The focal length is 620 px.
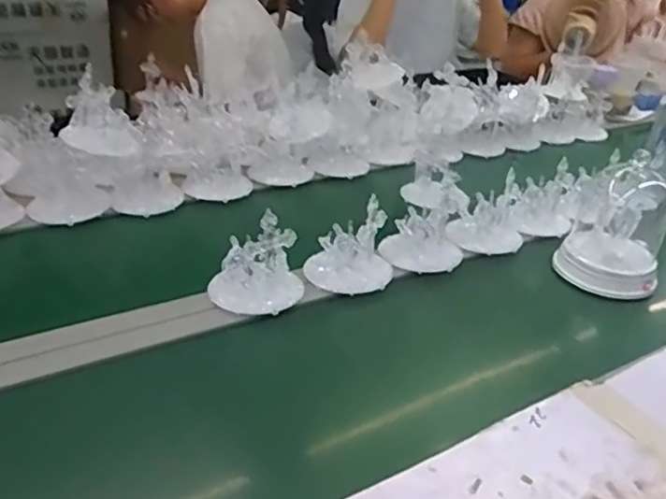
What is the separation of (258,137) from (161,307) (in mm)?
556

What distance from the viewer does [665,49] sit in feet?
6.583

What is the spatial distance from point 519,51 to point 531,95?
53.4 centimetres

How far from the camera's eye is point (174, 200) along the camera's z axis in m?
1.097

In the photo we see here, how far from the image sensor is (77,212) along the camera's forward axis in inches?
42.06

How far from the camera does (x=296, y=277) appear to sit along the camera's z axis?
34.86 inches

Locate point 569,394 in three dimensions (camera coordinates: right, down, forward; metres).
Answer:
(0.273, 0.168, 0.711)

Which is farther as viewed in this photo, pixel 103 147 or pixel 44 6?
pixel 44 6

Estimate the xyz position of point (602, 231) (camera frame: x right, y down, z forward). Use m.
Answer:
(0.422, -0.029, 0.962)

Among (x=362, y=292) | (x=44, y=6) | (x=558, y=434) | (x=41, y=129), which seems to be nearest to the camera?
(x=558, y=434)

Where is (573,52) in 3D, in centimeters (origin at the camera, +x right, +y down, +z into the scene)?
(64.9, -53.1, 165.8)

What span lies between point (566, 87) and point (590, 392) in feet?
3.517

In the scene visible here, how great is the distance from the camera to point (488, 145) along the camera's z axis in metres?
1.428

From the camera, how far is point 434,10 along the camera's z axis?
1.803 m

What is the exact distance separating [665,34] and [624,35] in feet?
0.568

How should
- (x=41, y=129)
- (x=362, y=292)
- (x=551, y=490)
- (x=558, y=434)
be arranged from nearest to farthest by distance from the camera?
(x=551, y=490), (x=558, y=434), (x=362, y=292), (x=41, y=129)

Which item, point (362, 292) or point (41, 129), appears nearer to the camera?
point (362, 292)

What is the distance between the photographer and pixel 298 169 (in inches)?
48.56

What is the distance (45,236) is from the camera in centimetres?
99.4

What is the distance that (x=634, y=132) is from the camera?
178.0 cm

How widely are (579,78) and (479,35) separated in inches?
14.06

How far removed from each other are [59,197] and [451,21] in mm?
1271
